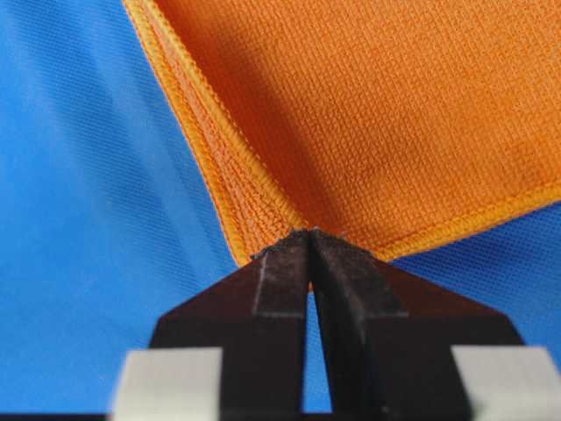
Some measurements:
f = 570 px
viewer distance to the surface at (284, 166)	18.1 centimetres.
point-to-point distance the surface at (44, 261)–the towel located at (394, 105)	13.7 centimetres.
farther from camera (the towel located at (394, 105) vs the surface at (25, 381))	The surface at (25, 381).
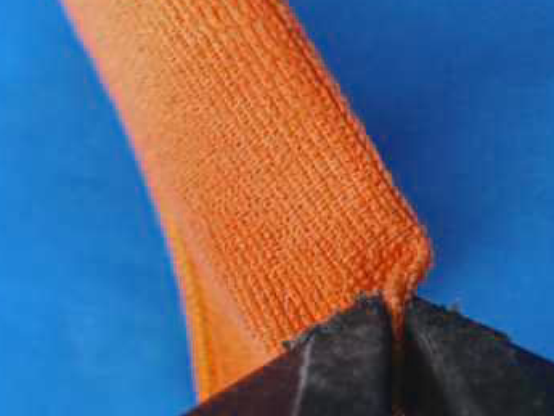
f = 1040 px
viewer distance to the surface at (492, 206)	29.3 centimetres.
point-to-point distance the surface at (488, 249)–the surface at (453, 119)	3.9 centimetres.
